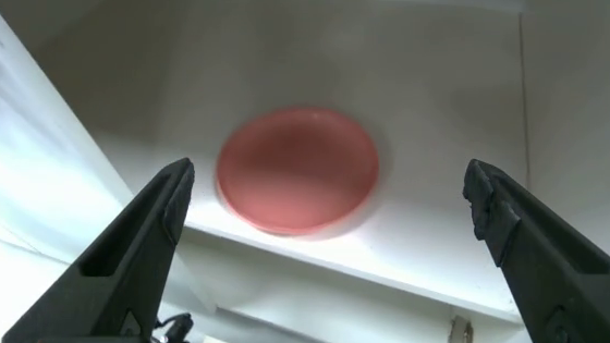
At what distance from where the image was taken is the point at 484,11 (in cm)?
47.3

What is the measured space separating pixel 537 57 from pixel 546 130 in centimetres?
11.9

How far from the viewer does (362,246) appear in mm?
304

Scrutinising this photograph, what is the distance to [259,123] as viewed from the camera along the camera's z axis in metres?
0.370

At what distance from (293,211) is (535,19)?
1.322ft

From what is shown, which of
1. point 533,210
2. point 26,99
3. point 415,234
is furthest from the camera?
point 415,234

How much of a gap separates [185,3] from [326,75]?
0.931 ft

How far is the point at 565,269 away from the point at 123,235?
0.336 ft

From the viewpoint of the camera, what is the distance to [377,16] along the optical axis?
0.489 meters

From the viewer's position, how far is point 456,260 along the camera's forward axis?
11.30 inches

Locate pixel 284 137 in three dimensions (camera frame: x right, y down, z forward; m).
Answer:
(-0.019, -0.033, 0.357)

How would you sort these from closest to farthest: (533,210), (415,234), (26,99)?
(533,210)
(26,99)
(415,234)

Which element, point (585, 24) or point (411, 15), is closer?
point (585, 24)

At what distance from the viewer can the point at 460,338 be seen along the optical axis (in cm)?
43.1

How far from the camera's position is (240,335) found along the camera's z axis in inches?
24.87

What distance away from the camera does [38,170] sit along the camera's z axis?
0.295 m

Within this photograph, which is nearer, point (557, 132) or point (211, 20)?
point (557, 132)

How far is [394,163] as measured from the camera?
348mm

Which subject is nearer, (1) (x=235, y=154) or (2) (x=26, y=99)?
(2) (x=26, y=99)

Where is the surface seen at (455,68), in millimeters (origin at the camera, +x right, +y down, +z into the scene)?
(179, -122, 415)

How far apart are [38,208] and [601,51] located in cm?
55.4

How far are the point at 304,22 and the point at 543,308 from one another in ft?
1.589

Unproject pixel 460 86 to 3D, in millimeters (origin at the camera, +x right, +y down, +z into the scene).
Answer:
(176, -96, 398)
